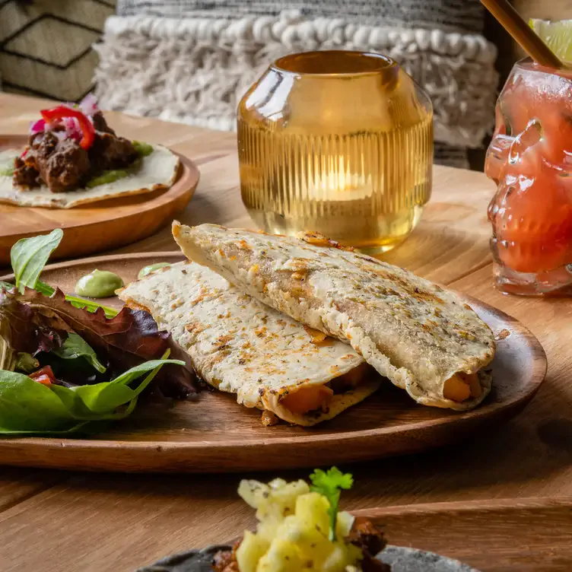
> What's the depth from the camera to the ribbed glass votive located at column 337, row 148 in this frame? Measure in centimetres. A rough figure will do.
72cm.
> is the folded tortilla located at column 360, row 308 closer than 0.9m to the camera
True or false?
true
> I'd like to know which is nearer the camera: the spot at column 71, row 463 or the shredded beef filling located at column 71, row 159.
The spot at column 71, row 463 sits closer.
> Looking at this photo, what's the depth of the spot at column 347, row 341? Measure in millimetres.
578mm.
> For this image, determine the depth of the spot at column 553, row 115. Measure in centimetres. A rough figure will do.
67cm from the camera.
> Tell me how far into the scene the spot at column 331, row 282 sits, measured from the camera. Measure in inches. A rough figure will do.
That's 23in.
